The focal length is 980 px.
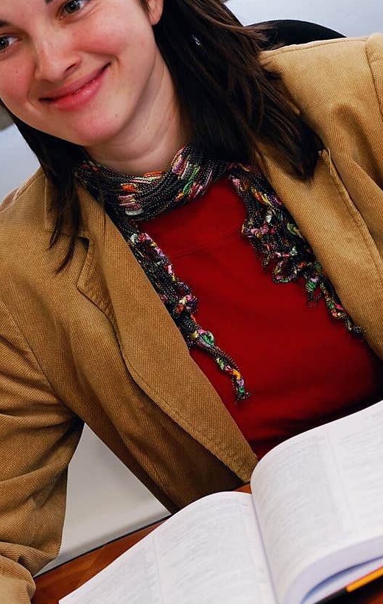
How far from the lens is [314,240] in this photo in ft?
3.68

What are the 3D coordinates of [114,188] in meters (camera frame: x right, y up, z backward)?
(-0.09, 0.14, -1.18)

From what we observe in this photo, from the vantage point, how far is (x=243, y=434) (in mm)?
1167

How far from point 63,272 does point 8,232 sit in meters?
0.10

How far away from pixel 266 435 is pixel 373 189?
31 centimetres

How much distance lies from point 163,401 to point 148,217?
8.7 inches

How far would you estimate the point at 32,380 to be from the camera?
1194 millimetres

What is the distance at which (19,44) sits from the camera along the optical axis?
107 cm

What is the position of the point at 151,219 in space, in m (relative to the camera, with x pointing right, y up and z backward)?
(-0.05, 0.10, -1.20)

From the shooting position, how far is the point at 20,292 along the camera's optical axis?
1.19m

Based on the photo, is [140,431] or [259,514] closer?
[259,514]

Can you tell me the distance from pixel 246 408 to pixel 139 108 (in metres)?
0.38

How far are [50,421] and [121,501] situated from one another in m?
0.84

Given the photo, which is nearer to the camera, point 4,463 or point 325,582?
point 325,582

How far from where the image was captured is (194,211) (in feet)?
3.90

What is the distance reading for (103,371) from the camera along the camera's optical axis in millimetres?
1170

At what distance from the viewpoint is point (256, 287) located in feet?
3.84

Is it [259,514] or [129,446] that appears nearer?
[259,514]

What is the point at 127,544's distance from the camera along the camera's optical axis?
1.13m

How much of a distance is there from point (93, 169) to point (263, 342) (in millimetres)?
292

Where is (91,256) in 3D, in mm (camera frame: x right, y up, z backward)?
(-121, 55, -1188)
